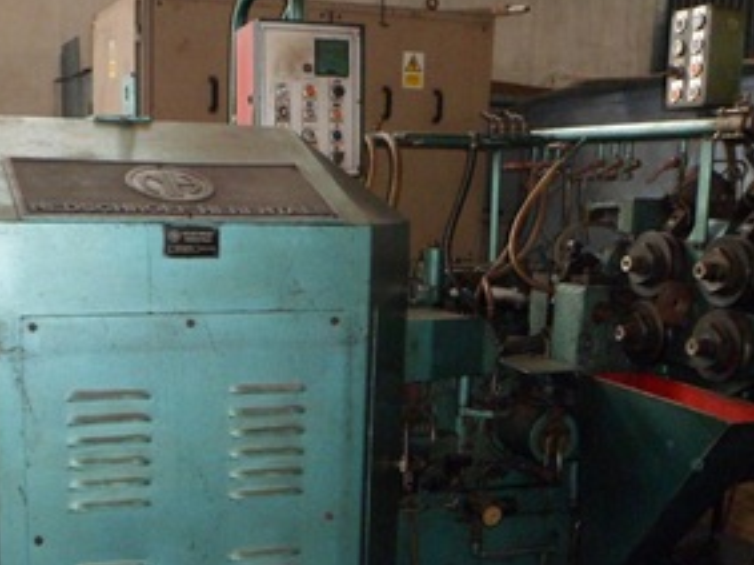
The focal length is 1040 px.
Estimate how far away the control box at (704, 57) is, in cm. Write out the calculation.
Edges: (704, 3), (704, 109)
True size ≈ 29.9 cm
Apparent size = 109 − 3 = 106 px
Depth = focal length × true size ÷ apparent size = 1040 × 29.9 ÷ 106 = 293.4 cm
